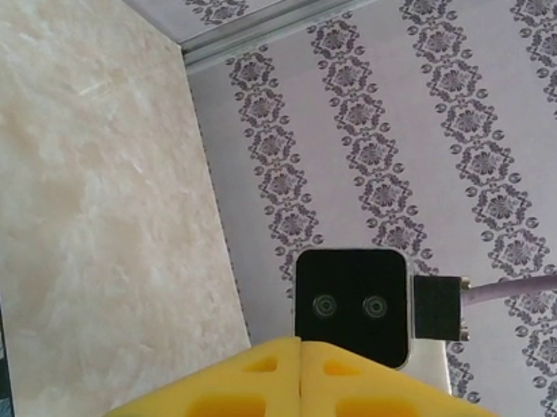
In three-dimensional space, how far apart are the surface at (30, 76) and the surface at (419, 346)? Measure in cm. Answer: Around 35.6 cm
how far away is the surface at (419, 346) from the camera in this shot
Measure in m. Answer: Around 0.190 m
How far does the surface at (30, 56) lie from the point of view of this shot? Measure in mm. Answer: Around 413 mm
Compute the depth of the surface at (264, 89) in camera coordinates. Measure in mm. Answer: Around 780 mm
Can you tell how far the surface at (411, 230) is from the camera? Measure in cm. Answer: Around 69.0 cm
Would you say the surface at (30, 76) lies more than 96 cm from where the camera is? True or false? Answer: False
